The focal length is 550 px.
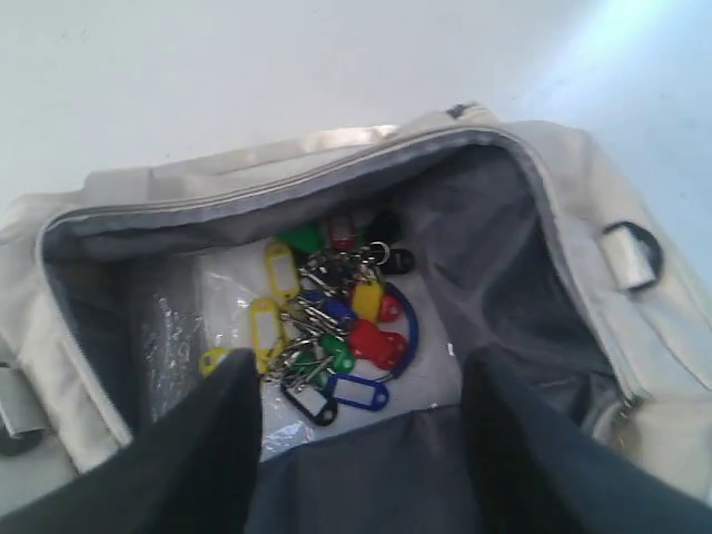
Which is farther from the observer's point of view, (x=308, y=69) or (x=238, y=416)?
(x=308, y=69)

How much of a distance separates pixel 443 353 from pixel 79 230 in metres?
0.274

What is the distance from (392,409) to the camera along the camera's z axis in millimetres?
410

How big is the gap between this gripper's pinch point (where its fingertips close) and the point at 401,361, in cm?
31.2

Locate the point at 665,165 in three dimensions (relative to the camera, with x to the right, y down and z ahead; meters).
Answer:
(0.320, -0.079, 0.569)

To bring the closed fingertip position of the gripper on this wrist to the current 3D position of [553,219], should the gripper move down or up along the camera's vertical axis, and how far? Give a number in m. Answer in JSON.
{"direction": "up", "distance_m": 0.046}

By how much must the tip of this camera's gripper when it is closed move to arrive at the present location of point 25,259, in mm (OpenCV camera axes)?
(-182, -22, 184)

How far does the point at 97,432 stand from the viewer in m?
0.274

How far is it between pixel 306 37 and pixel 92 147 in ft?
0.793

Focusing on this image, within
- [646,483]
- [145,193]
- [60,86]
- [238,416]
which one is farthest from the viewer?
[60,86]

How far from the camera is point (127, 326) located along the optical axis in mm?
387

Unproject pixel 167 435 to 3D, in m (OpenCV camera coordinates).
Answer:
(-0.028, 0.029, 0.082)

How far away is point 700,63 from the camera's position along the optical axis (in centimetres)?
66.0

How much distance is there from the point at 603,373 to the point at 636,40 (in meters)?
0.482

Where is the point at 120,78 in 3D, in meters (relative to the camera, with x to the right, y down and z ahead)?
(-0.213, -0.149, 0.503)

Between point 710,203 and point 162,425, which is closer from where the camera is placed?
point 162,425

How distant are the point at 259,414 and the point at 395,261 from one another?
33.8cm

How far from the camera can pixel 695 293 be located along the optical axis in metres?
0.360

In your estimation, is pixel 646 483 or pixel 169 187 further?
pixel 169 187

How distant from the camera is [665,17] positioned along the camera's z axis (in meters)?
0.696

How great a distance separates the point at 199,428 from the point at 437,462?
311mm

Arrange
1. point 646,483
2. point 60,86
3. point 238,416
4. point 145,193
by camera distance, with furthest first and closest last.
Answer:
point 60,86, point 145,193, point 238,416, point 646,483

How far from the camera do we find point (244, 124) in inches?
19.82

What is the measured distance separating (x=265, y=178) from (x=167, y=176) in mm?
78

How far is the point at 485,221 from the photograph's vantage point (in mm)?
395

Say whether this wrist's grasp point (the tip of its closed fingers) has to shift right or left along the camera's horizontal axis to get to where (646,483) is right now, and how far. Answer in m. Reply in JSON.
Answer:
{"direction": "right", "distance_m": 0.035}

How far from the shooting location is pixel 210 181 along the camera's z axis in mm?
379
